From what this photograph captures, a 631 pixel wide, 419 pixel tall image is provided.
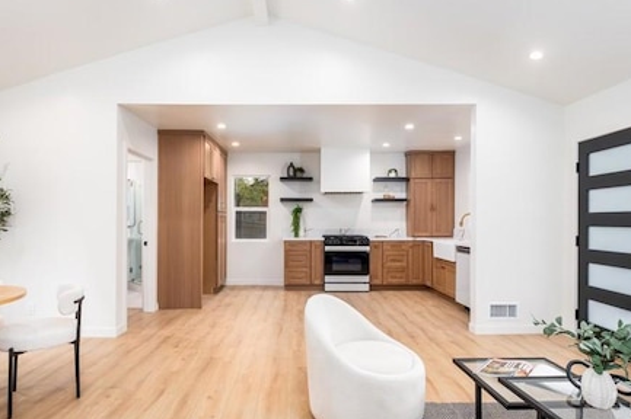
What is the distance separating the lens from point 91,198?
4.61 meters

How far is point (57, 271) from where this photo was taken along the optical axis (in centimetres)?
459

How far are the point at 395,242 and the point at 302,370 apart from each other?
4.09m

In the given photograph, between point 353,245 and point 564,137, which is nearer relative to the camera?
point 564,137

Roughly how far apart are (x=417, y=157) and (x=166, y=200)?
13.4ft

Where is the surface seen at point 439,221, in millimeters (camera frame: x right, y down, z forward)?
(2028, 210, 7703)

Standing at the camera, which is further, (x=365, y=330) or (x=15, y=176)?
(x=15, y=176)

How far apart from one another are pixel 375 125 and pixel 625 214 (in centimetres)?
279

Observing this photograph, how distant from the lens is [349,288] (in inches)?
286

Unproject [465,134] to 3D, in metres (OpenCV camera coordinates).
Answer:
(2.04, -1.02, 6.44)

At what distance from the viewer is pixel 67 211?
461 centimetres

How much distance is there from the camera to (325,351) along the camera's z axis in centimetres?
255

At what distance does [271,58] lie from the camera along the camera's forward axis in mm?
4662

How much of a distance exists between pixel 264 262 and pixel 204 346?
3.66 meters

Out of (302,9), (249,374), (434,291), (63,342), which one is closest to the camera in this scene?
(63,342)

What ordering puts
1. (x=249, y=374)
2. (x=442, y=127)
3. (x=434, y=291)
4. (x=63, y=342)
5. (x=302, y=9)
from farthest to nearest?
1. (x=434, y=291)
2. (x=442, y=127)
3. (x=302, y=9)
4. (x=249, y=374)
5. (x=63, y=342)

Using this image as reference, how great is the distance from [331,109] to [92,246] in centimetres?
280

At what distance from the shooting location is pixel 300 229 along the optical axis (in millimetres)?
7892

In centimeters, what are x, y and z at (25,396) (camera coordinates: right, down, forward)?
(-197, 127, 307)

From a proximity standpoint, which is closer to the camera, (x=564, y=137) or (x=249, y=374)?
(x=249, y=374)

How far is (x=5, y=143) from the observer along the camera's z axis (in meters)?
4.66

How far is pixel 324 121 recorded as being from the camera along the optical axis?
18.1ft

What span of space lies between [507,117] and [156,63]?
3608 mm
